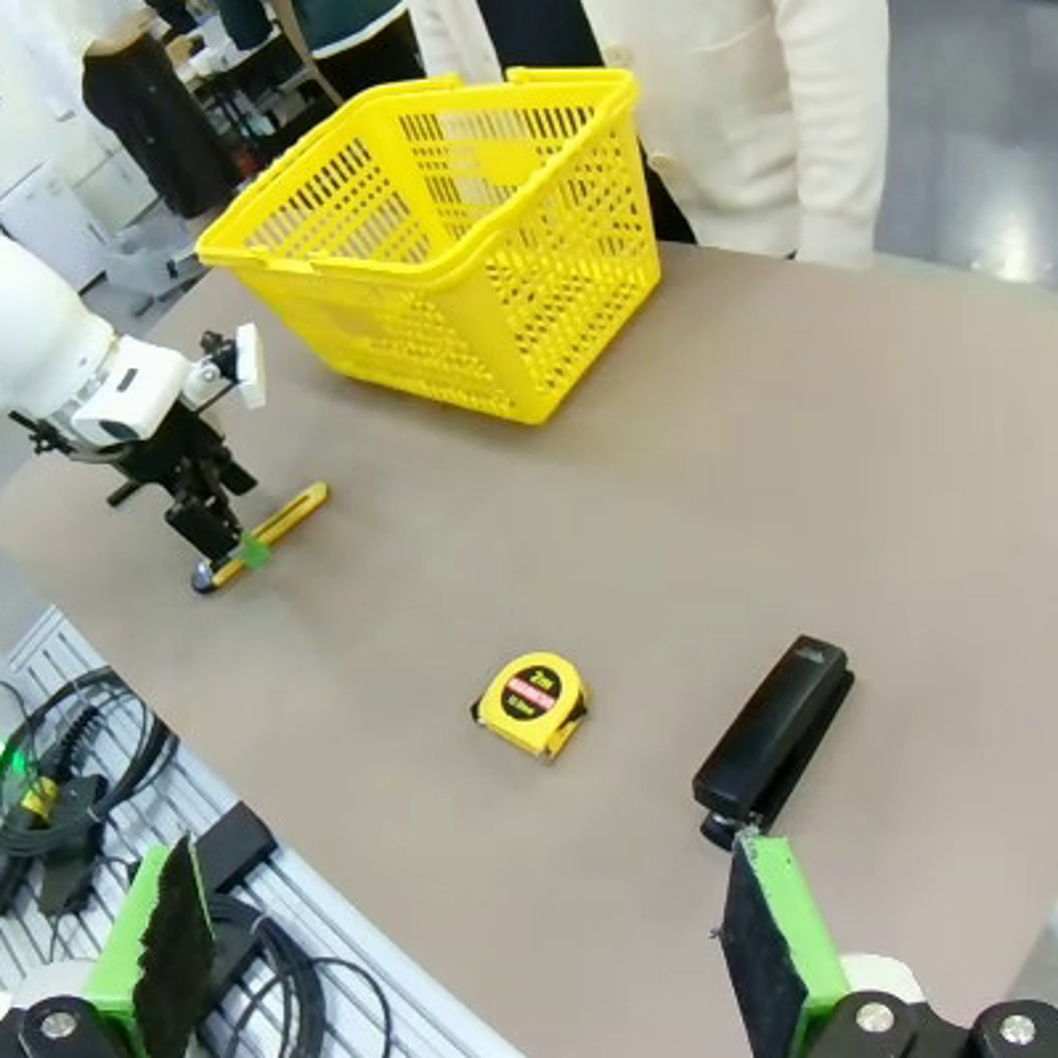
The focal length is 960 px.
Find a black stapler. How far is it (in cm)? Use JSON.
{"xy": [746, 783], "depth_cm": 44.9}
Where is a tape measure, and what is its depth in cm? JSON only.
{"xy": [534, 704], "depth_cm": 56.6}
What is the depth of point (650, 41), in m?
0.74
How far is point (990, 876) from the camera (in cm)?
40.3
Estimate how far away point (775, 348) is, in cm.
68.1
